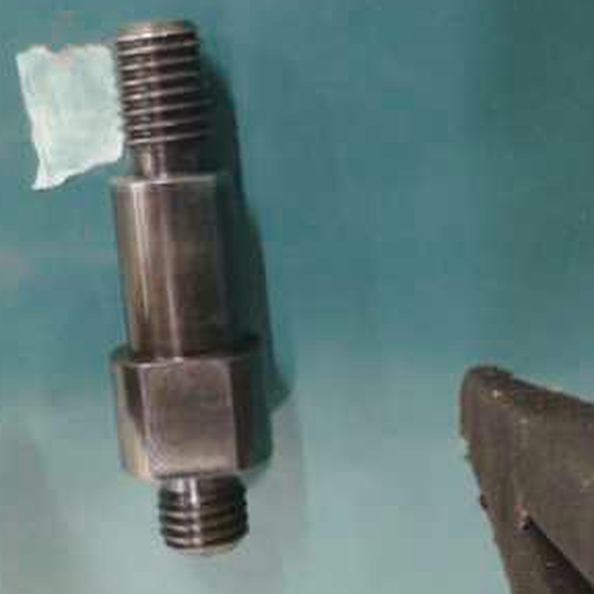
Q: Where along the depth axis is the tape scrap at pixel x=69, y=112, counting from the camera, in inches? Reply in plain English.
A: In camera coordinates, the tape scrap at pixel x=69, y=112 has a depth of 6.8 inches.
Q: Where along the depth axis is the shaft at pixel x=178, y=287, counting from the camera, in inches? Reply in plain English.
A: In camera coordinates, the shaft at pixel x=178, y=287 has a depth of 6.5 inches.
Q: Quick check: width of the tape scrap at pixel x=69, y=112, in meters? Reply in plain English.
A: Width-wise, the tape scrap at pixel x=69, y=112 comes in at 0.012 meters.
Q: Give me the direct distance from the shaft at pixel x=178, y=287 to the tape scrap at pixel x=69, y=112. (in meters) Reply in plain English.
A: The shaft at pixel x=178, y=287 and the tape scrap at pixel x=69, y=112 sit about 0.028 meters from each other.
